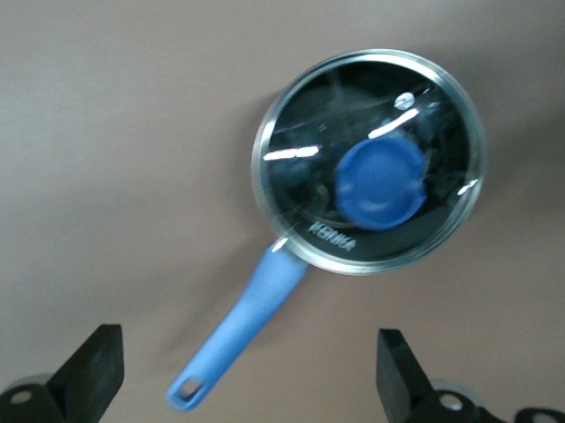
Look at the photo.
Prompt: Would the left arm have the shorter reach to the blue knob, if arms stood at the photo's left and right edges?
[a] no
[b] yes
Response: a

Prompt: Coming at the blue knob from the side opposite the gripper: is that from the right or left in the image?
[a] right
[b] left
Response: a

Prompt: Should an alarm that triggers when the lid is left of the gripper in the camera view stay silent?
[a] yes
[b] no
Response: a

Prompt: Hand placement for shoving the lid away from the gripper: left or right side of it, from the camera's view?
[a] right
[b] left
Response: b

